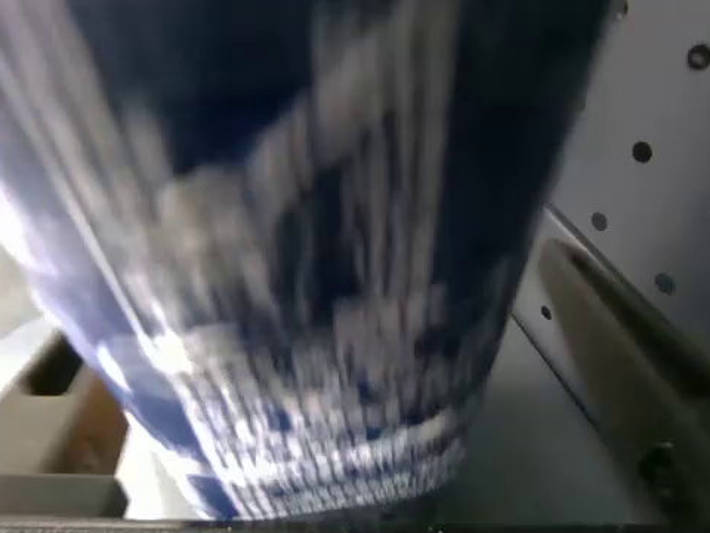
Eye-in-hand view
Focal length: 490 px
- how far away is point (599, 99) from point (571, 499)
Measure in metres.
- 0.136 meters
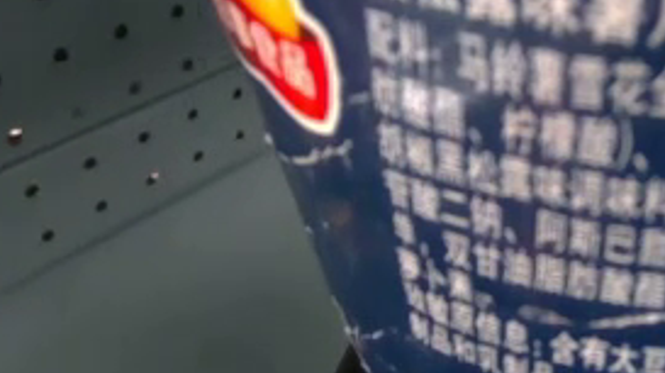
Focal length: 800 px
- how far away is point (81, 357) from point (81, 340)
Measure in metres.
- 0.008 meters
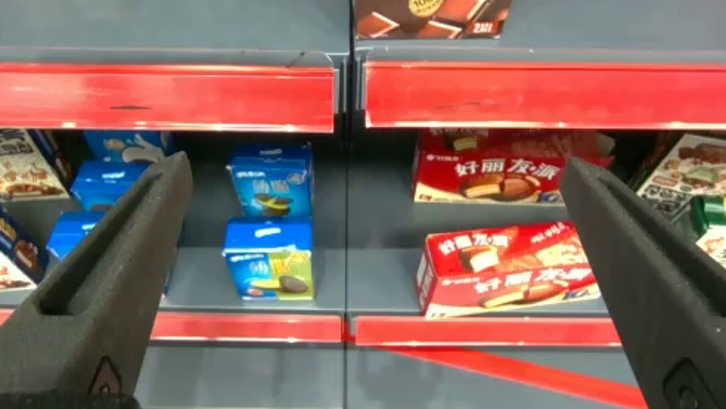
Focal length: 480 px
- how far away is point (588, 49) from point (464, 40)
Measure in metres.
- 0.075 meters
